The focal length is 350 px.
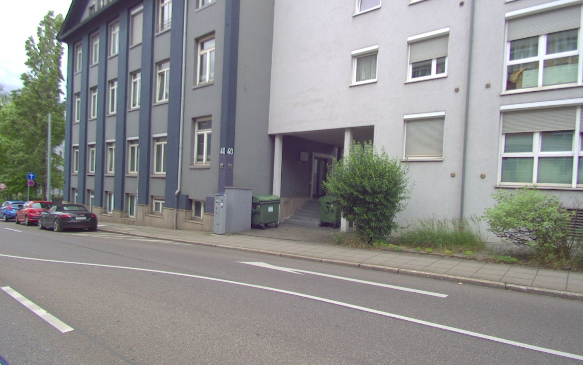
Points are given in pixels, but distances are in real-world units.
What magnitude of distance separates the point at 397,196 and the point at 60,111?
38410 mm

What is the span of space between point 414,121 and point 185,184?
10673mm

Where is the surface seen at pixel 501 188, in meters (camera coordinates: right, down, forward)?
(5.53, 0.17, 9.47)

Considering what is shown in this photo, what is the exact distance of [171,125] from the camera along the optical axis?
1751 cm

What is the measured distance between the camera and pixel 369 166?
1077cm

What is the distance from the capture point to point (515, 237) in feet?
28.4

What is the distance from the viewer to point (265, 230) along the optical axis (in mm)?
15293

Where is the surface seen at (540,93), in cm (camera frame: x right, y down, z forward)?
(710, -244, 1036)

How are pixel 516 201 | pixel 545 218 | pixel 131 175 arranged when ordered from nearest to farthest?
pixel 545 218, pixel 516 201, pixel 131 175

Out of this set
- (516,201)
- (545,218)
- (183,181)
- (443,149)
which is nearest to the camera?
(545,218)

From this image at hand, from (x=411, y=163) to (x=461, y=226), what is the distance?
3.06 m

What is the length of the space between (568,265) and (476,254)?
1.82 meters

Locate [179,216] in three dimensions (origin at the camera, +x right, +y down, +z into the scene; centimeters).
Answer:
(-549, 162, 1688)

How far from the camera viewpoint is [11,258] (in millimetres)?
8456

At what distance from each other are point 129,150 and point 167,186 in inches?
212

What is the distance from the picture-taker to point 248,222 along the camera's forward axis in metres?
15.1

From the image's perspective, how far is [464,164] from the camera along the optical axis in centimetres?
1142

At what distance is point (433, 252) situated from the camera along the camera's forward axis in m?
9.69

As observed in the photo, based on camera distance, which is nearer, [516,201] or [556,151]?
[516,201]

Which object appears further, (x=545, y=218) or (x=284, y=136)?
(x=284, y=136)

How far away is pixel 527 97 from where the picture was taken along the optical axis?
34.6 feet

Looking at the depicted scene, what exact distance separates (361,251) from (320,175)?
437 inches

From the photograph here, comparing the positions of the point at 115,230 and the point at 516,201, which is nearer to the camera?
the point at 516,201
